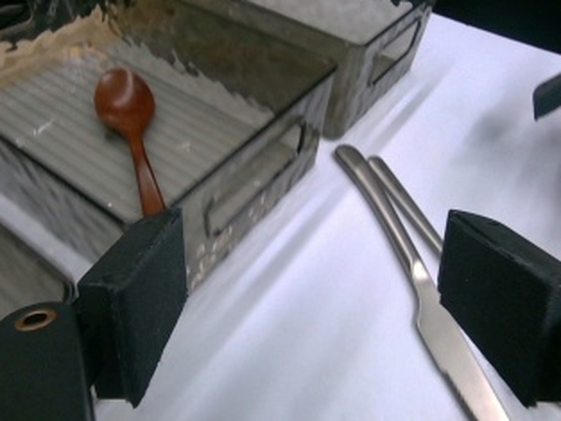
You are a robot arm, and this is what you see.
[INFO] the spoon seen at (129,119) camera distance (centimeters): 27.1
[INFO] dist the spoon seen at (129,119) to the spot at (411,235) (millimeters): 206
